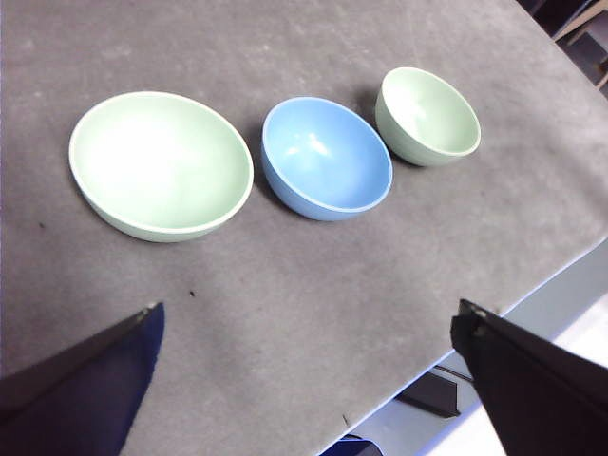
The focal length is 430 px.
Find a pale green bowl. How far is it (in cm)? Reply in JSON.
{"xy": [162, 164], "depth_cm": 39.1}
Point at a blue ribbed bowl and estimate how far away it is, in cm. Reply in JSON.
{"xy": [325, 157], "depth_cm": 47.4}
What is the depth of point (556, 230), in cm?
58.5
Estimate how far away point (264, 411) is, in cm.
32.6
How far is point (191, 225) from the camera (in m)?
0.360
